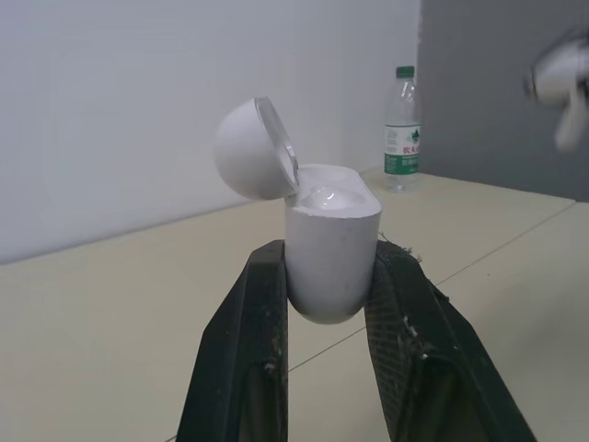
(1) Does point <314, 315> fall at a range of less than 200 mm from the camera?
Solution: yes
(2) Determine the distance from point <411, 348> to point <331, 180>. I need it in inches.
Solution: 1.5
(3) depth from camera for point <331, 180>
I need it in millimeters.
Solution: 82
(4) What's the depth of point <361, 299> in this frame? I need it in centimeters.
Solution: 8.2
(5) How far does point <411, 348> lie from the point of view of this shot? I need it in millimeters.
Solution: 61
